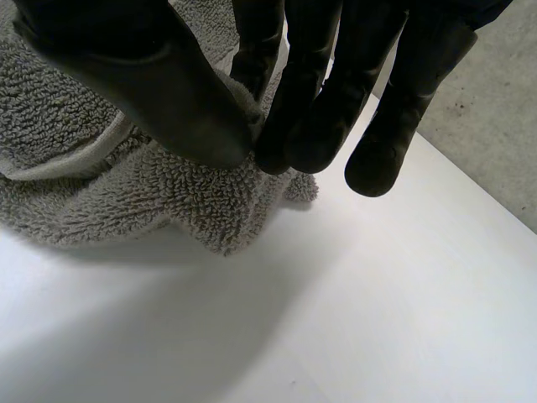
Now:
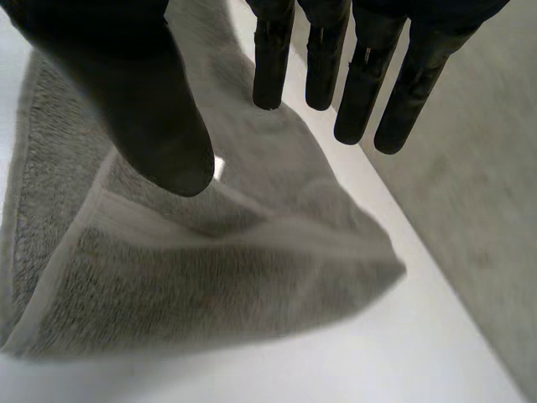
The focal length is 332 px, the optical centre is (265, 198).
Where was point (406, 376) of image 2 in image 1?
[409, 219]
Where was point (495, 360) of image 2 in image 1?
[491, 198]
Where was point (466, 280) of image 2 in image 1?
[446, 135]
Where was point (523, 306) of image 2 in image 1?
[505, 138]
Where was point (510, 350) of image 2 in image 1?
[502, 184]
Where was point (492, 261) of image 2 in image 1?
[467, 105]
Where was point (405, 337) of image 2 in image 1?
[400, 189]
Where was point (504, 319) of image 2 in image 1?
[491, 157]
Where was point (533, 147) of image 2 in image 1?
out of view
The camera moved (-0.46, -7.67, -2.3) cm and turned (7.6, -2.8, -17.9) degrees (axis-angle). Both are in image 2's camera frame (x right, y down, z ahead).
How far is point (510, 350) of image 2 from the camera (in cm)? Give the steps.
Same point in image 1: (502, 184)
Lens distortion: small
Without the rotation = (502, 184) rotated by (-7.6, 2.8, 17.9) degrees = (517, 308)
Shift in y = 308 - 350 = -42 px
Pixels from centre = 308 - 198 = 110 px
Depth = (focal length * move down - pixels from centre * move ahead) / shift = (332 * (-7.67) - 110 * (-2.3)) / (-42) = (-2546.44 - (-253)) / (-42) = -2293.44 / (-42) = 54.6 cm
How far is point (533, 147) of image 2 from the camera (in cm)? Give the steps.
Same point in image 1: out of view, so can't triangulate
Depth by eye ~ 53.4 cm
